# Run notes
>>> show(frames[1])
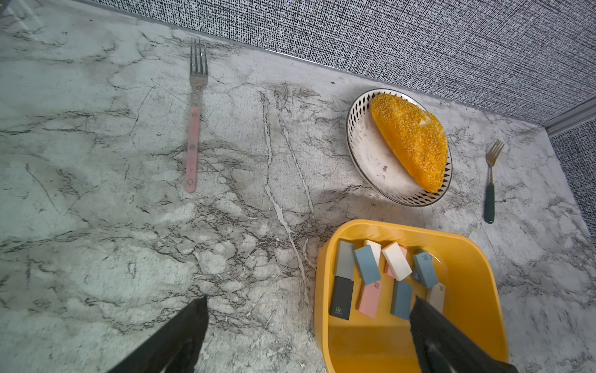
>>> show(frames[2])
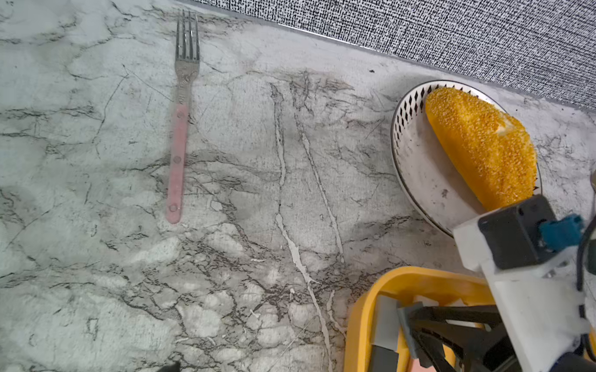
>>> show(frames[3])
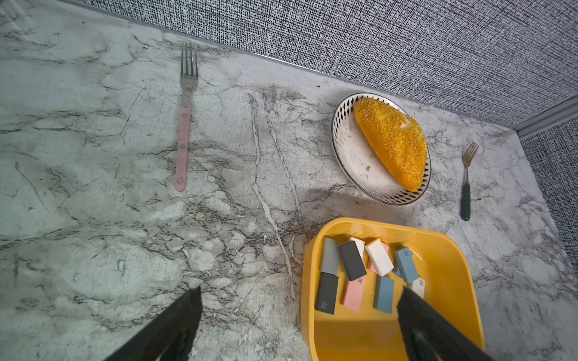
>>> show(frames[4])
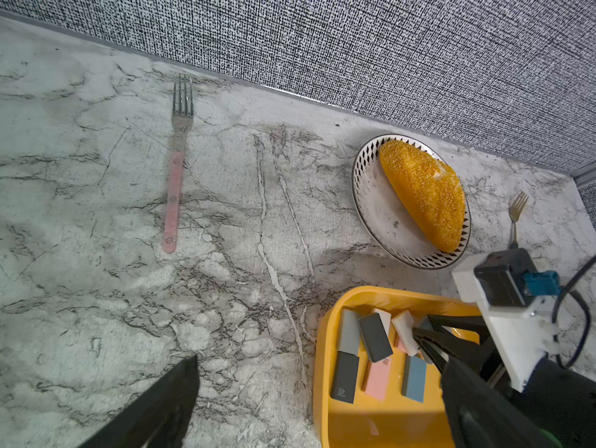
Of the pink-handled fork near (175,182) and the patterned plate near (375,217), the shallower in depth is the pink-handled fork.
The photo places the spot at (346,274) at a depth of 31.8 centimeters.
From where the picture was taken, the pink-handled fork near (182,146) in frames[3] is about 27.1 centimeters away.
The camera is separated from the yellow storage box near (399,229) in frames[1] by 25.9 centimeters.
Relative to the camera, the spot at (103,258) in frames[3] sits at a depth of 21.3 centimeters.
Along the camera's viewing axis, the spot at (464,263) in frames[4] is 20.4 centimeters out.
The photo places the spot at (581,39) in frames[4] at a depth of 34.8 centimeters.
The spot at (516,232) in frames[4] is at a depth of 42.7 centimeters.
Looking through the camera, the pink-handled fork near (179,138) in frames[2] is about 29.6 centimeters away.
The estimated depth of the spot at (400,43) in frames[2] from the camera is 42.6 centimeters.
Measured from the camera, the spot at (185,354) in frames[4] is 24.6 centimeters away.
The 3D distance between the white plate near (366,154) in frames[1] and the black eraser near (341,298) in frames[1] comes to 20.7 centimeters.
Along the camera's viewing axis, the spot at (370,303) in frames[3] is 28.7 centimeters out.
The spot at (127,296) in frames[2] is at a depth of 23.8 centimeters.
